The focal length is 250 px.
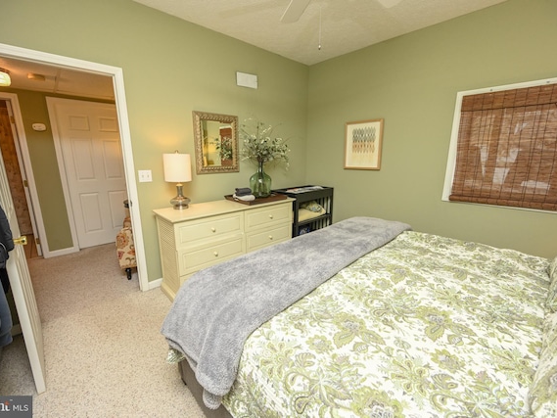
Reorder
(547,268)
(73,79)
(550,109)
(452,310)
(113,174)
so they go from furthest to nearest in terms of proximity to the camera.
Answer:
(113,174) > (73,79) > (550,109) > (547,268) > (452,310)

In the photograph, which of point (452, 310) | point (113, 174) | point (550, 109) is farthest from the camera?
point (113, 174)

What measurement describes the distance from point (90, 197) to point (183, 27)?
280 centimetres

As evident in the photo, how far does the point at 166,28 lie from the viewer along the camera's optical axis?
233 cm

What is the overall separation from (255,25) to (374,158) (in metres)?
1.97

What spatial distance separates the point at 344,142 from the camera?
133 inches

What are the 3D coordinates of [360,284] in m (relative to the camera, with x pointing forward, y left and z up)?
(1.29, -0.43, -0.39)

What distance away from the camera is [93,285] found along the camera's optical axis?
2.68m

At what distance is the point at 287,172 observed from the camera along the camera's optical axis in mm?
3680

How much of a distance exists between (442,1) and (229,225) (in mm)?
2748

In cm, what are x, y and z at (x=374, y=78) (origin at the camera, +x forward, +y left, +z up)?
(297, -115, 156)

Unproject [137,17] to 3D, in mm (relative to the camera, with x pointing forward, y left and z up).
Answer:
(2168, 1230, 1675)

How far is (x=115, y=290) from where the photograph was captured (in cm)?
259

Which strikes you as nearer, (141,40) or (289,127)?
(141,40)

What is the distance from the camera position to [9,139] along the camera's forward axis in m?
4.12

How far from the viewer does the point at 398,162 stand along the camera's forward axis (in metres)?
2.91

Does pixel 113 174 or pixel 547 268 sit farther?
pixel 113 174

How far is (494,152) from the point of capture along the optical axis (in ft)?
7.59

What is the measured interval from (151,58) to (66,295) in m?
2.46

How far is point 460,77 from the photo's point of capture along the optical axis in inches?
94.9

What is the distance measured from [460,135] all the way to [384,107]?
2.86ft

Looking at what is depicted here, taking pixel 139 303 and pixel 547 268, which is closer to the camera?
pixel 547 268

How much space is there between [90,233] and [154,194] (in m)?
2.12
